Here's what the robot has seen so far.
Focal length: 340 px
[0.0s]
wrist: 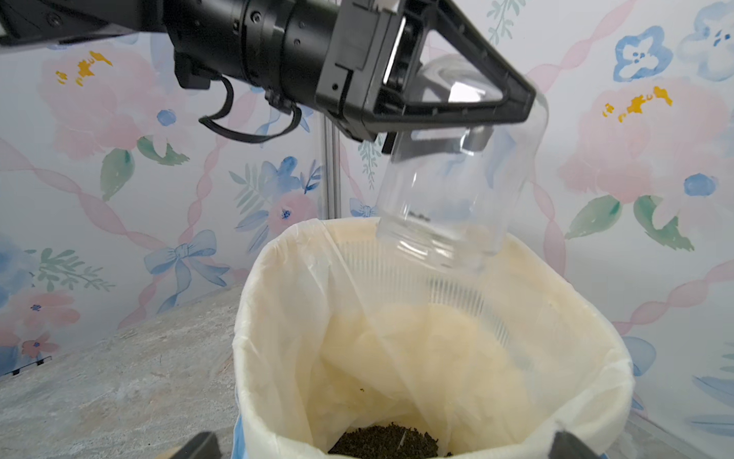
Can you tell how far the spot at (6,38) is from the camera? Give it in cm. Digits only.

18.8

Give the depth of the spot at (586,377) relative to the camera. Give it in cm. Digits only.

22.1

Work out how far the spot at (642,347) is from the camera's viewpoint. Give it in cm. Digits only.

49.1

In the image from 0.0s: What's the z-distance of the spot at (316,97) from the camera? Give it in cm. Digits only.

18.1

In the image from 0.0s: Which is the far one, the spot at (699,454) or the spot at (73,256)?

spot at (73,256)

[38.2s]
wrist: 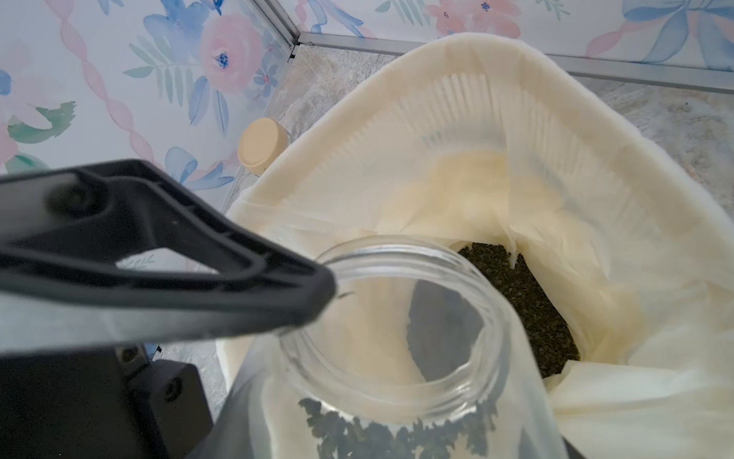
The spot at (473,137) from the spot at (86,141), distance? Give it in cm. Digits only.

60.3

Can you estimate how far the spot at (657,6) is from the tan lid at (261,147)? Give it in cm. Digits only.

53.3

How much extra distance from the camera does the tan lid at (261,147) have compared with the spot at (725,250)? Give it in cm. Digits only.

42.3

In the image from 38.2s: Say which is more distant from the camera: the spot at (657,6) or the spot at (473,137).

spot at (657,6)

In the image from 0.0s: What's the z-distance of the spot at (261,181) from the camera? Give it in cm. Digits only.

83.5

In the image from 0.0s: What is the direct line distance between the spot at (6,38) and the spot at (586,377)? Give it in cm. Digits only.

37.7

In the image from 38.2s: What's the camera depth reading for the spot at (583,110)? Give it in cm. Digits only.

16.7

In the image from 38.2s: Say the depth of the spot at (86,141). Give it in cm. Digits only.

57.5

